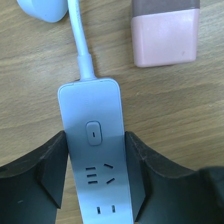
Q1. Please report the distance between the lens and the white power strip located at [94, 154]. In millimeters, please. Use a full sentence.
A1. The white power strip located at [94, 154] appears at a camera distance of 138 millimeters.

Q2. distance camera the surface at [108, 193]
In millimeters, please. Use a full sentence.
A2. Looking through the camera, the surface at [108, 193] is about 147 millimeters away.

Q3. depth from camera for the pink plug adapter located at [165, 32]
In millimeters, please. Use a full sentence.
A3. From the viewpoint of this photo, the pink plug adapter located at [165, 32] is 115 millimeters away.

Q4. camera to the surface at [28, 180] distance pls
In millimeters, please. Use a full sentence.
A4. The surface at [28, 180] sits 67 millimeters from the camera.

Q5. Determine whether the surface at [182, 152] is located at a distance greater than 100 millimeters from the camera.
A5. yes

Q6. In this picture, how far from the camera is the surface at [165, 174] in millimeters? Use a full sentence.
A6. The z-distance from the camera to the surface at [165, 174] is 62 millimeters.

